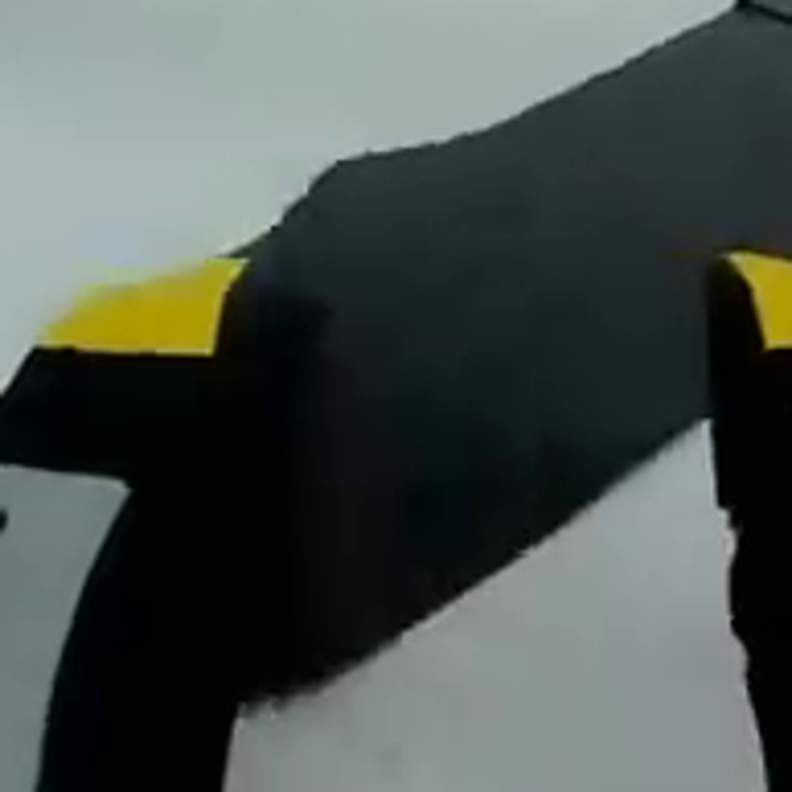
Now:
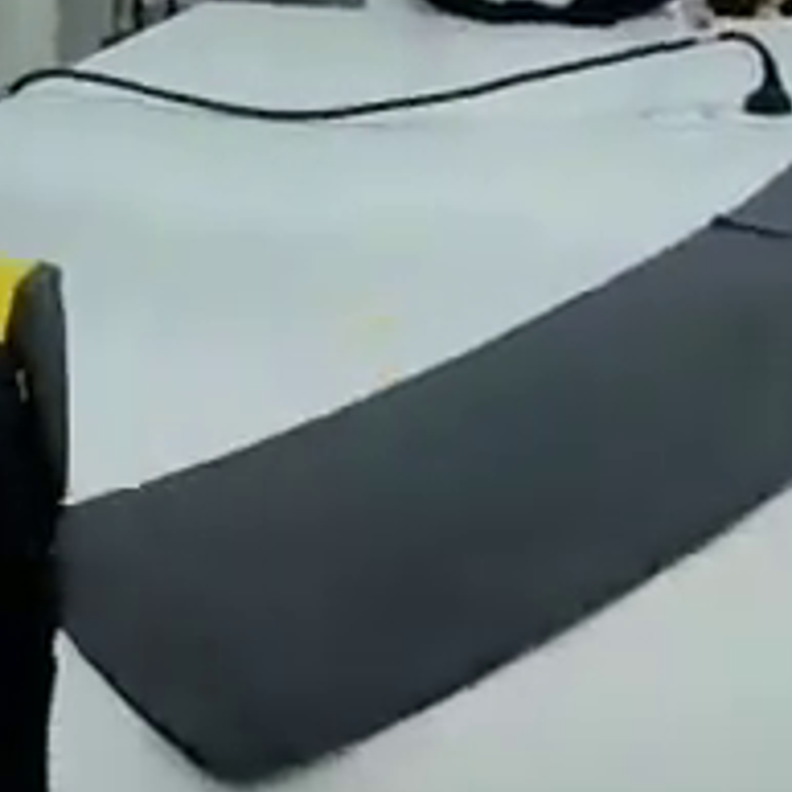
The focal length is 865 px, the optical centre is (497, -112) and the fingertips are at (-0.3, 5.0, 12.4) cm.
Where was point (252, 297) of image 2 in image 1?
[232, 69]
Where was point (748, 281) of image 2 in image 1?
[784, 67]
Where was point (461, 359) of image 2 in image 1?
[480, 134]
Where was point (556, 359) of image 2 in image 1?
[584, 140]
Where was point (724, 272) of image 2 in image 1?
[756, 57]
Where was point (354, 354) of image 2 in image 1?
[339, 122]
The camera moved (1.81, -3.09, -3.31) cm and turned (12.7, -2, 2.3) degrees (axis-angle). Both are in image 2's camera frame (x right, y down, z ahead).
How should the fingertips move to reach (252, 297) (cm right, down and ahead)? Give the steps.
In image 1: (232, 69)
Lens distortion: too large to triangulate
Depth: about 27.8 cm
Right of the camera: about -8.8 cm
Down from the camera: about 14.8 cm
Offset = (right, down, depth) - fingertips = (-8.8, 14.8, 27.8) - (-0.3, 5.0, 12.4) = (-8.5, 9.8, 15.4) cm
Is that point where the fingertips would close? no
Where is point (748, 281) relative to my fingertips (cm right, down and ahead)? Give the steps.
In image 1: (784, 67)
Lens distortion: too large to triangulate
Depth: about 30.5 cm
Right of the camera: about 9.9 cm
Down from the camera: about 15.5 cm
Offset = (right, down, depth) - fingertips = (9.9, 15.5, 30.5) - (-0.3, 5.0, 12.4) = (10.2, 10.5, 18.1) cm
Is that point where the fingertips would close? no
